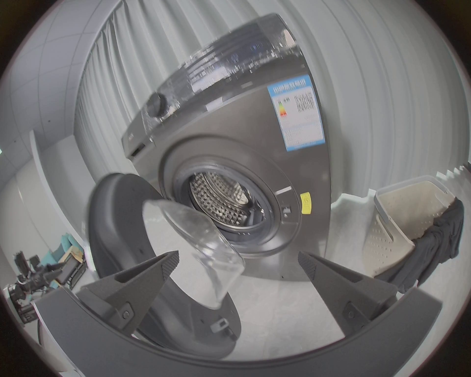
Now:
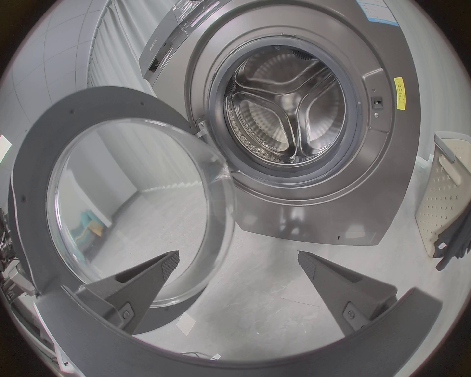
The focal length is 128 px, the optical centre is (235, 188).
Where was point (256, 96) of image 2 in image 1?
hidden
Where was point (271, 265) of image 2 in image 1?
[234, 296]
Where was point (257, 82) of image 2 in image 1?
hidden
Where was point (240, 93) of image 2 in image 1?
hidden
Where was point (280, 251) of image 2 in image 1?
[241, 284]
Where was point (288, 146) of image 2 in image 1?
[246, 201]
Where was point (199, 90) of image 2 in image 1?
[168, 182]
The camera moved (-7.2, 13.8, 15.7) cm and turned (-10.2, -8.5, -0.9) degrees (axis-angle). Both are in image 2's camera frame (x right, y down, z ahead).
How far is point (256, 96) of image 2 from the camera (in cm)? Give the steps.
Same point in image 1: hidden, so can't triangulate
Depth by eye ≈ 44.4 cm
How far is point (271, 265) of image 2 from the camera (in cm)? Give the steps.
Same point in image 1: (234, 296)
Lens distortion: too large to triangulate
Depth by eye ≈ 45.0 cm
